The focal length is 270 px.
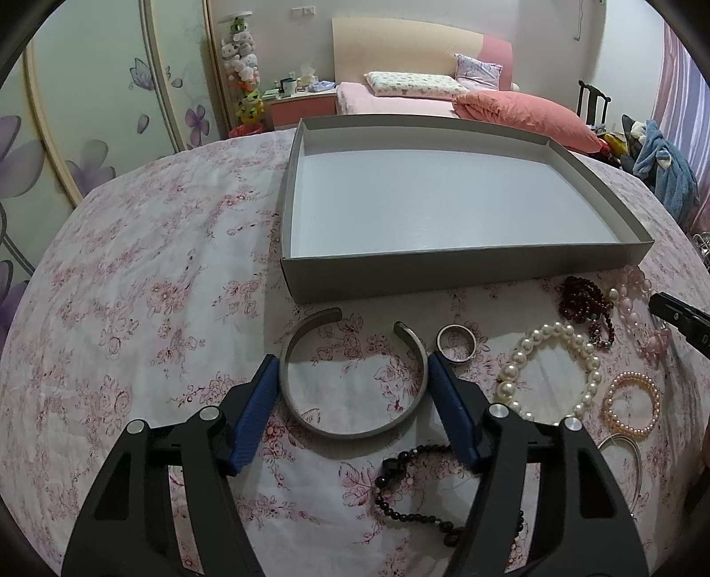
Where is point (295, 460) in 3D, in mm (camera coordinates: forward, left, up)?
(96, 24, -72)

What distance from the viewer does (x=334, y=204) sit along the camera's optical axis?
0.19 metres

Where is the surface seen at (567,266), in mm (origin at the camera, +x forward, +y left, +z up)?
(142, -143, 15)

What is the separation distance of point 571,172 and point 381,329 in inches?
12.56

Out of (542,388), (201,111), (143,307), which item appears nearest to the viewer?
(542,388)

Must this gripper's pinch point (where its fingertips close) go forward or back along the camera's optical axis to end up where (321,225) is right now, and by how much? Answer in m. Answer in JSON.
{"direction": "forward", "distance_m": 0.049}

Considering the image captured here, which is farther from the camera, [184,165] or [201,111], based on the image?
[201,111]

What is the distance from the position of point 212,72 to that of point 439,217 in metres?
2.14

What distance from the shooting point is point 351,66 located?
1.49 meters

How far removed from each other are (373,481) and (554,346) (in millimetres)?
119

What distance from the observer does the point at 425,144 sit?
258 mm

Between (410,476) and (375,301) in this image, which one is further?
(375,301)

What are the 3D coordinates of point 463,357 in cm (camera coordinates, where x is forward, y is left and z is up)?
(12.3, -5.4, -3.4)

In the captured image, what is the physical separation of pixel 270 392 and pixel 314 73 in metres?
2.18

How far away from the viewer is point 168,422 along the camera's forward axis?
100 millimetres

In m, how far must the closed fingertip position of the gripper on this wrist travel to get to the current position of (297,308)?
0.04

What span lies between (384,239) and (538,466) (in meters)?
0.16

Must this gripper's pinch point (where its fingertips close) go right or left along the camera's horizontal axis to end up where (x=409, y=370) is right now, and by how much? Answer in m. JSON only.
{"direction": "right", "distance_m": 0.026}

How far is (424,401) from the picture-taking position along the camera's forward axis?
111 millimetres

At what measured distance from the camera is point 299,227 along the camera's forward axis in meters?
0.18

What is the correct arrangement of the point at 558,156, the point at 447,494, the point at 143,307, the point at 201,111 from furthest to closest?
the point at 201,111, the point at 558,156, the point at 143,307, the point at 447,494

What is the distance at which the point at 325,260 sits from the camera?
0.382 ft

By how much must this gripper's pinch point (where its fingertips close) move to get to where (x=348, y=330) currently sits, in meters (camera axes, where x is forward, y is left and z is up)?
(0.003, 0.003, 0.014)

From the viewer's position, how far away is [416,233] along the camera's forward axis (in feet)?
0.57

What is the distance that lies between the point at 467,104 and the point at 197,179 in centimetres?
140.5

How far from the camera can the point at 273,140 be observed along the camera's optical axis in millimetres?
287

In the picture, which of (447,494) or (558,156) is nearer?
(447,494)
